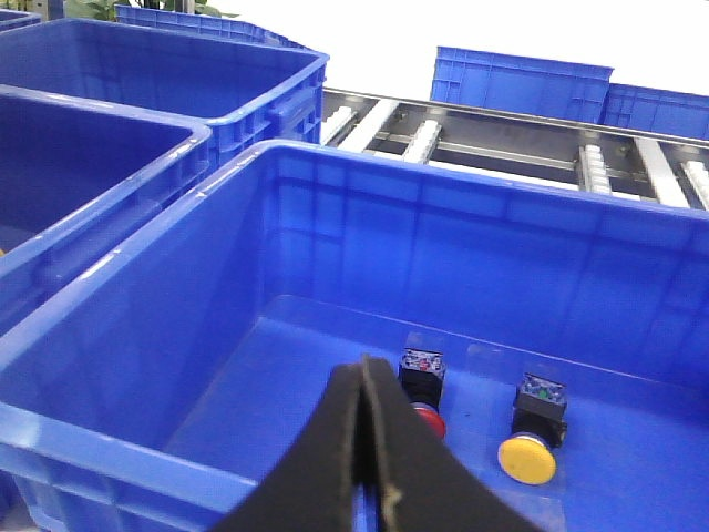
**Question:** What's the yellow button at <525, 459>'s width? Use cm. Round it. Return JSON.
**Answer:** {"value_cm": 4}

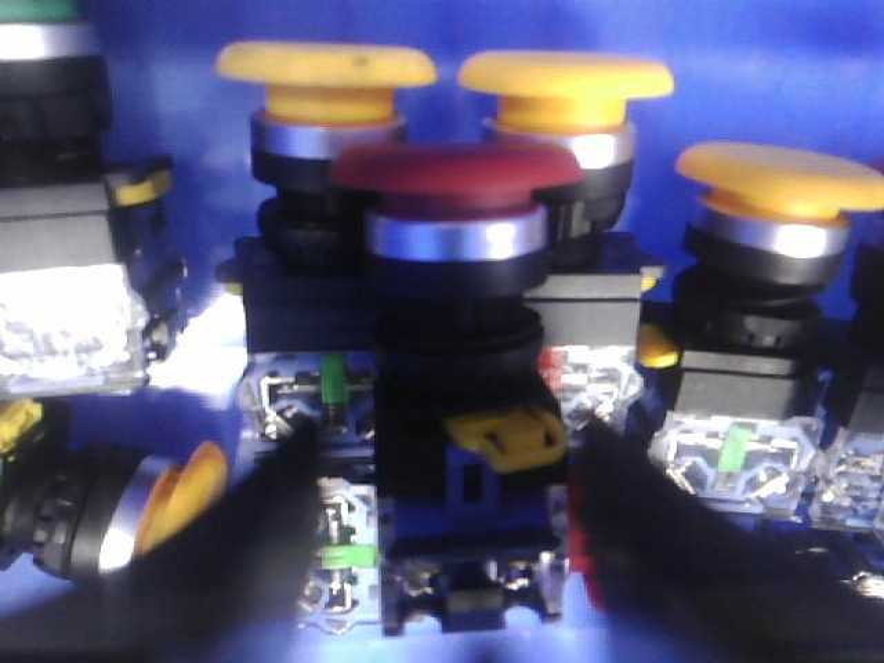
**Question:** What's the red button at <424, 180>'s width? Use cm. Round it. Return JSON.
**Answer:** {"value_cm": 1}

